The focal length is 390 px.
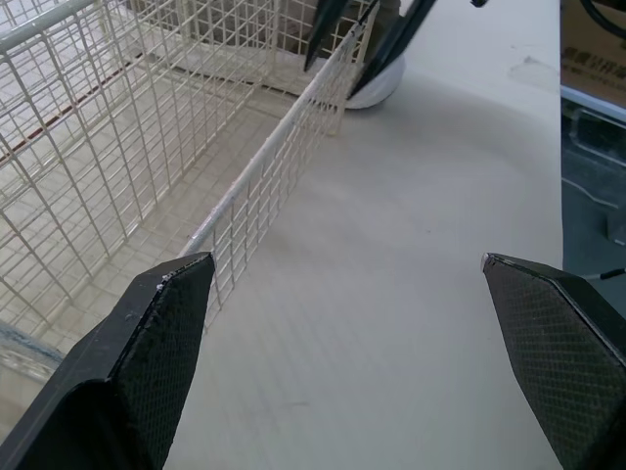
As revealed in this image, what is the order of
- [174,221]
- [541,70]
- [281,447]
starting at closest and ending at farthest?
[281,447] → [174,221] → [541,70]

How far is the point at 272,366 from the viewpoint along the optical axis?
0.665 ft

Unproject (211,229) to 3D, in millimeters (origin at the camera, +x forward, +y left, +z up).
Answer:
(129, 35, 2)

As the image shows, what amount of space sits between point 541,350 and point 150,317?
0.244 feet

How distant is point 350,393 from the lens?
20.0 centimetres

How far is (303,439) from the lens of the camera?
18.4cm

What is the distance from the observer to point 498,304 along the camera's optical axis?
0.312 feet

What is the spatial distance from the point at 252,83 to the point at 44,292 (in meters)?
0.222

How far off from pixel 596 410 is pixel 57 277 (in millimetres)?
245

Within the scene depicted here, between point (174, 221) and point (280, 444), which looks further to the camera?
point (174, 221)

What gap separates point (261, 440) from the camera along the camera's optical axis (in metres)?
0.181

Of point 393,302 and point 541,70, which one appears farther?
point 541,70

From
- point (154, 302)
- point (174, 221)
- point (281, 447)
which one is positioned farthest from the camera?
point (174, 221)

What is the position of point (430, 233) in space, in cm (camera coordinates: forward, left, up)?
(27.2, -8.1, 0.1)

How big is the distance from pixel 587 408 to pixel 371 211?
0.216m

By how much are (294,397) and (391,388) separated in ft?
0.170

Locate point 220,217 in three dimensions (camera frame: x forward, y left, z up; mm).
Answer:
(133, 33, 6)

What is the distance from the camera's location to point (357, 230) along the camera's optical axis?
0.264 m

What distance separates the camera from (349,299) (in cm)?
23.2

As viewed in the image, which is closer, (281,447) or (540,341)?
(540,341)

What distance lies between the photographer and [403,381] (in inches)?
8.14

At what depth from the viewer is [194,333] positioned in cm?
8.3
